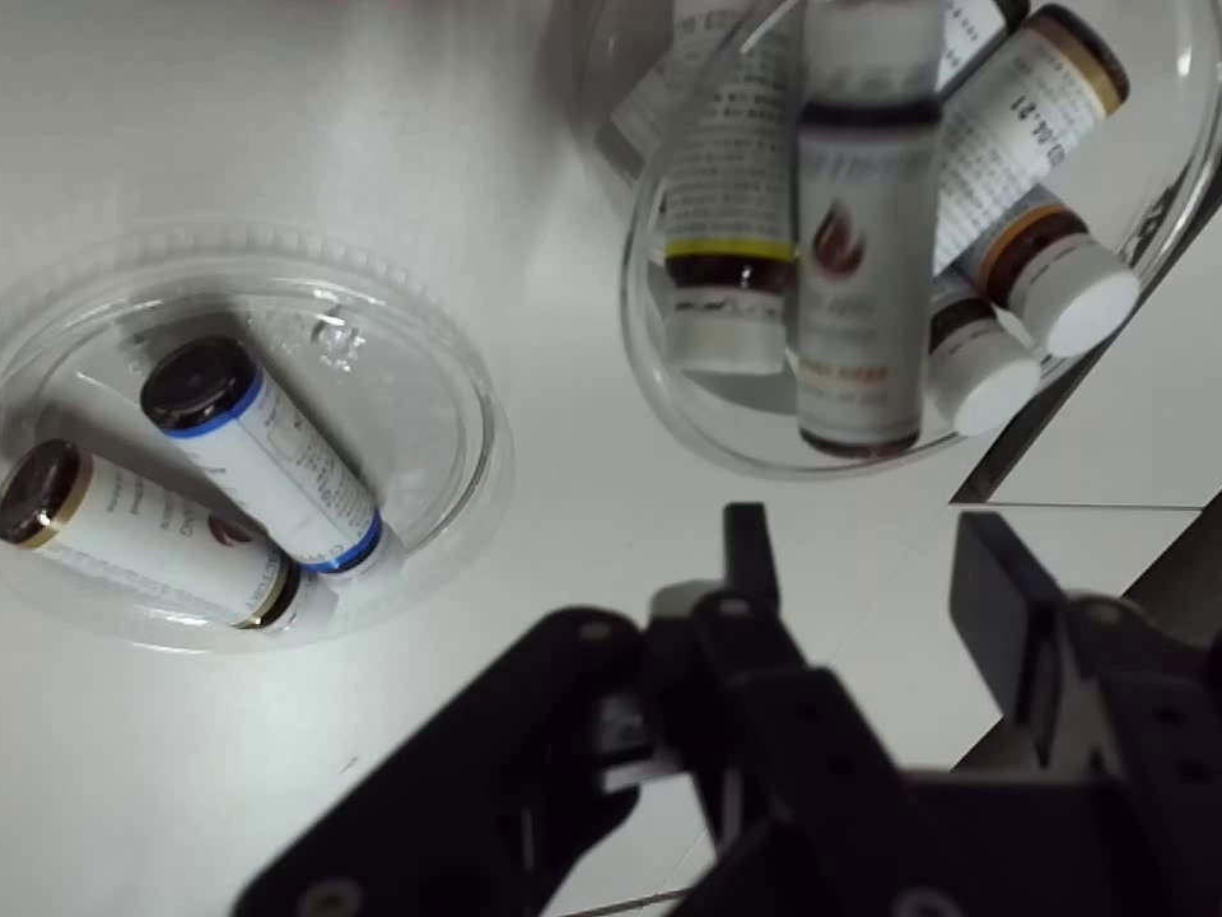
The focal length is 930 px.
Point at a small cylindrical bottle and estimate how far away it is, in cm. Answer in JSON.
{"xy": [215, 403], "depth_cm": 18.9}
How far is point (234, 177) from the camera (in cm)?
18.6
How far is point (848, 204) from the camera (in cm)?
15.3
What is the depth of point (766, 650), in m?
0.12
